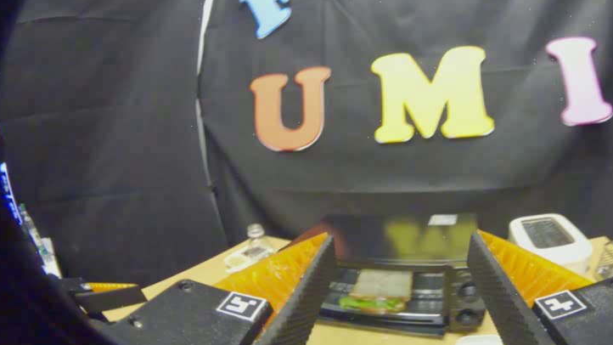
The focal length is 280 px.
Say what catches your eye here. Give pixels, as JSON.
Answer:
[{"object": "oven", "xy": [401, 274]}]

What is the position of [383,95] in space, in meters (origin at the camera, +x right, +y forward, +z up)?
(0.226, 0.765, 0.262)

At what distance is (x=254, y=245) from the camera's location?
0.560 metres

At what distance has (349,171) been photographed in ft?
2.782

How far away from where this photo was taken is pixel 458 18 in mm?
599

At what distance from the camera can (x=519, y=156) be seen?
0.573m

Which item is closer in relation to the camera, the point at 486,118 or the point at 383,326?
the point at 383,326

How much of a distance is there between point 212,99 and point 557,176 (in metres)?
1.290

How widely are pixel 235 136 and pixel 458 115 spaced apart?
0.811 meters

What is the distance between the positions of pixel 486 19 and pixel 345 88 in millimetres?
518

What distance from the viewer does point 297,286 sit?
10.9 centimetres

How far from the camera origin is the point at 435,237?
441 mm

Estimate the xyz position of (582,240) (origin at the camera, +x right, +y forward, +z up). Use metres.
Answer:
(0.458, 0.282, -0.171)

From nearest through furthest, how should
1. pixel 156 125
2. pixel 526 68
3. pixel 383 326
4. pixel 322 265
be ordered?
pixel 322 265
pixel 383 326
pixel 526 68
pixel 156 125

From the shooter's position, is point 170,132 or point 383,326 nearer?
point 383,326

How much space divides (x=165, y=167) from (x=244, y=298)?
3.395 feet

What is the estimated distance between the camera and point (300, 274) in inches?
4.71

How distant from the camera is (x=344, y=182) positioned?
0.862 metres
